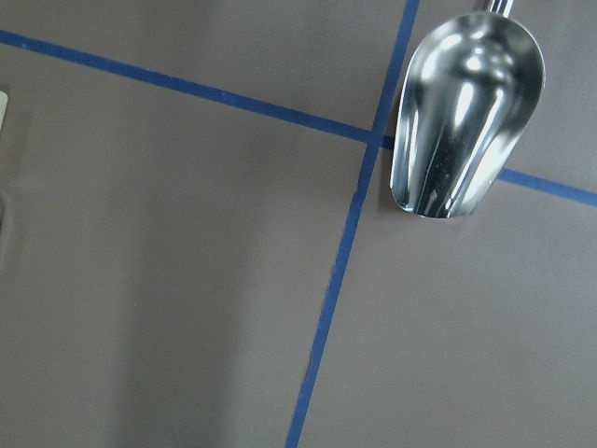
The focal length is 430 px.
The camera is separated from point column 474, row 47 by 12.0 inches.
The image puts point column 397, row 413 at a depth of 13.9 inches.
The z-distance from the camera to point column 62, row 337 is 13.7 inches.
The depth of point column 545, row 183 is 13.7 inches.
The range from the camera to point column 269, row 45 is 13.4 inches.
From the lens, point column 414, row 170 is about 12.8 inches away.
